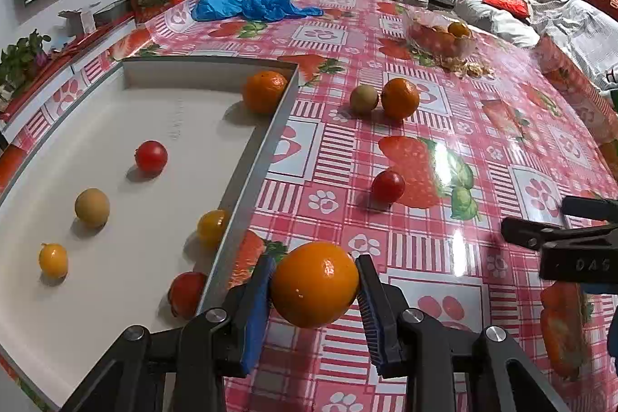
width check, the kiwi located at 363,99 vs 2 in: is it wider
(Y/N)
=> N
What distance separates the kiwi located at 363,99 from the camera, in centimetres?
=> 23.1 cm
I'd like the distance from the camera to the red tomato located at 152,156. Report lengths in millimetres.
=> 168 mm
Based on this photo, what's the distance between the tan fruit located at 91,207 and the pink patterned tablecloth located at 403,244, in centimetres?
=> 20.0 cm
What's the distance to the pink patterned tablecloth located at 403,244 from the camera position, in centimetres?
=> 16.7 cm
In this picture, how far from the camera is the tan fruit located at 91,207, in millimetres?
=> 135 mm
